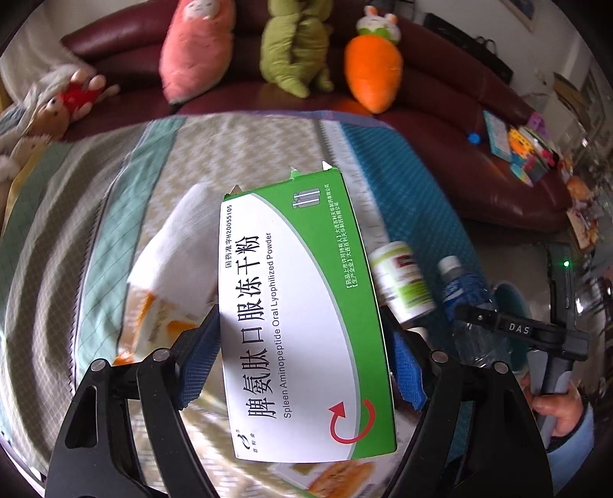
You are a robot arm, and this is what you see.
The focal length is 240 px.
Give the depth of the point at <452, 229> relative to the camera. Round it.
The camera is 36cm from the point at <452, 229>.
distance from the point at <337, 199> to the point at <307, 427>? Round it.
The distance is about 10cm.
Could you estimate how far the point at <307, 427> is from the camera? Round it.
It's 7cm away.
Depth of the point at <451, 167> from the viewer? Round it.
Somewhere near 64cm.
